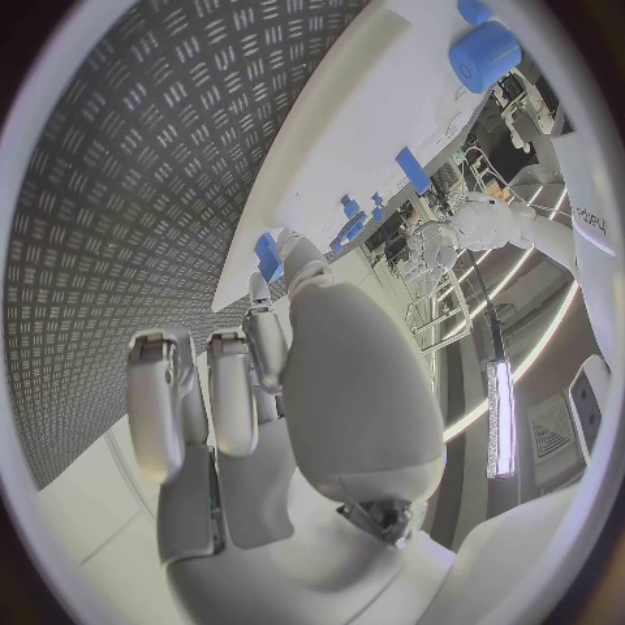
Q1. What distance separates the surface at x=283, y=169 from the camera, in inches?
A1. 3.0 inches

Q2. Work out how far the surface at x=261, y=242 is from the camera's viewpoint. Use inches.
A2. 5.0 inches

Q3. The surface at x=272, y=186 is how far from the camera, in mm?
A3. 82 millimeters

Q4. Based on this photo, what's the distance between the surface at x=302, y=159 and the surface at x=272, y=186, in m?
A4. 0.020 meters

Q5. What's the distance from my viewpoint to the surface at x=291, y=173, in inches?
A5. 3.0 inches

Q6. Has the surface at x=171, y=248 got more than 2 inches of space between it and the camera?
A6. yes

